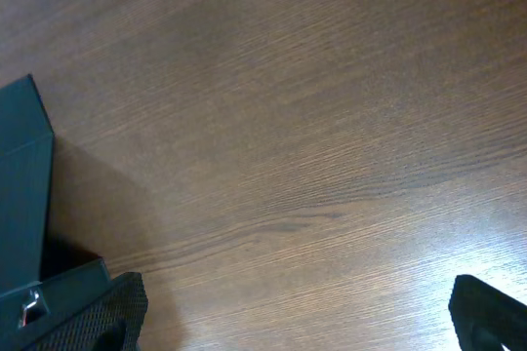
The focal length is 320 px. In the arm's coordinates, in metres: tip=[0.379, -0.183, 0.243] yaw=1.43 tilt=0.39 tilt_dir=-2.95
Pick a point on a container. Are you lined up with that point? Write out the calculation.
Container: at (13, 195)
Spot straight below the gripper: (330, 193)
Offset right in the image ~ -0.373 m
Offset up in the image ~ -0.006 m
Image right, in the arm's axes = (cos(yaw), sin(yaw)) = (cos(1.43), sin(1.43)) = (0.140, 0.990)
Image up, in the arm's axes = (-sin(yaw), cos(yaw)) = (-0.990, 0.140)
Move = offset right * image right + offset up * image up = -0.373 * (0.140, 0.990) + (-0.006) * (-0.990, 0.140) = (-0.046, -0.370) m
New position = tip + move = (0.379, -0.183) + (-0.046, -0.370) = (0.333, -0.553) m
Distance to move = sqrt((-0.046)**2 + (-0.370)**2) = 0.373 m
Lined up (within 0.02 m)? 0.373 >= 0.02, so no
